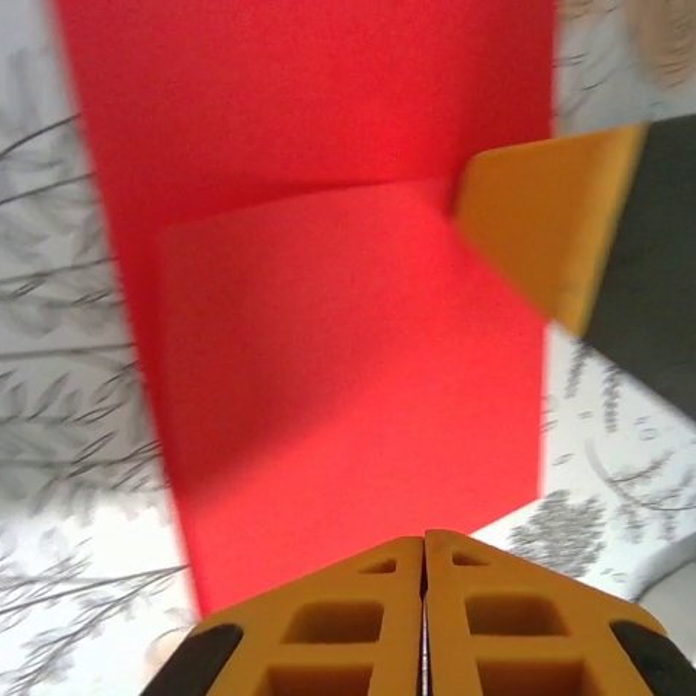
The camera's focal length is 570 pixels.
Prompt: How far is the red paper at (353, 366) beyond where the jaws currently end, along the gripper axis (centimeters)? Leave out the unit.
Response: 3.6

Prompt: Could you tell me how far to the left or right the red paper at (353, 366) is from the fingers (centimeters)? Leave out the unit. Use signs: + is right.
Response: -1.5

